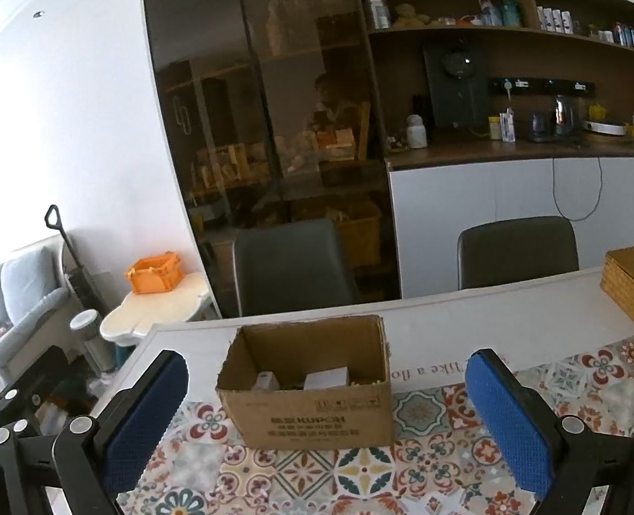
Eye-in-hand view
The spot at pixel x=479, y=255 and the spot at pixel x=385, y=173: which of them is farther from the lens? The spot at pixel x=385, y=173 sits farther back.
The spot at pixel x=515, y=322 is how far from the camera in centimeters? Its depth is about 61.4 cm.
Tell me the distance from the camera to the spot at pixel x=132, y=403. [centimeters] I'd say 7.9 cm.
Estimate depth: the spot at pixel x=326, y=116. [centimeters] 119.3 cm.
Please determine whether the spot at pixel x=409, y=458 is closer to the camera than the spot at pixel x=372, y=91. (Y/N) Y
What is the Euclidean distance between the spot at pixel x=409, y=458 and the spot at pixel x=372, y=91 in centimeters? 111.6 cm or so.
